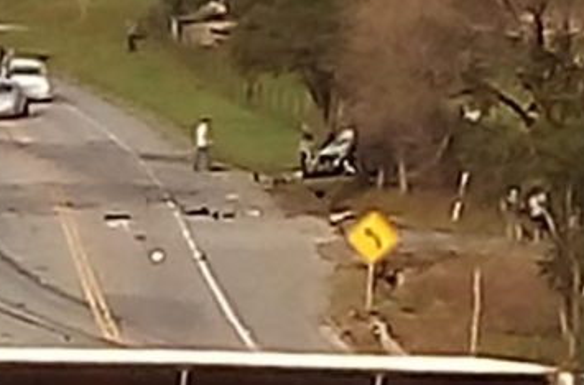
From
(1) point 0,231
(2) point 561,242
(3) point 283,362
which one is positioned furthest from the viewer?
(1) point 0,231

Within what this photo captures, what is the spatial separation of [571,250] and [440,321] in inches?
362

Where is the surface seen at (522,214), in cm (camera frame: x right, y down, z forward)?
(458, 44, 6715)

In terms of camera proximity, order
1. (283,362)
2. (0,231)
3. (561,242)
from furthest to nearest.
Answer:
(0,231) → (561,242) → (283,362)

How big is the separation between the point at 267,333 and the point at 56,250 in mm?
11353

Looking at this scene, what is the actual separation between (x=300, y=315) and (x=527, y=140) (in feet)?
22.0

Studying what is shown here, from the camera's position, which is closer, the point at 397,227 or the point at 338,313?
the point at 338,313

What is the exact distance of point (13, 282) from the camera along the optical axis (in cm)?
6483

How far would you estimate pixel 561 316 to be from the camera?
5942 centimetres

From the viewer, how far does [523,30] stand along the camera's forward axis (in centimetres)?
7390

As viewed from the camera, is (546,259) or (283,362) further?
(546,259)

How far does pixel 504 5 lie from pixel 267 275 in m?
9.95

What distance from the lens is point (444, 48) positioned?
246 ft

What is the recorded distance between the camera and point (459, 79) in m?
73.5

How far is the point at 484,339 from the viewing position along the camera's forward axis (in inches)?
2401

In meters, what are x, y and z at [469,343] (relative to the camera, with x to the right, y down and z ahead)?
(3.17, 2.69, 60.16)

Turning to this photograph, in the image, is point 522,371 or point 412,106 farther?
point 412,106

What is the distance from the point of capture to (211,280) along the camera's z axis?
218 ft

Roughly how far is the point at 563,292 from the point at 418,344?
4751 millimetres

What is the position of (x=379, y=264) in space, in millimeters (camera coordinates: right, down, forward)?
(1717, 1410, 66336)

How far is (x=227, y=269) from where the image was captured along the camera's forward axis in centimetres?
6848

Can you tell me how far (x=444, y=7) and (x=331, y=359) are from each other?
109 ft

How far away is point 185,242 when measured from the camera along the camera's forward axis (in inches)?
2850
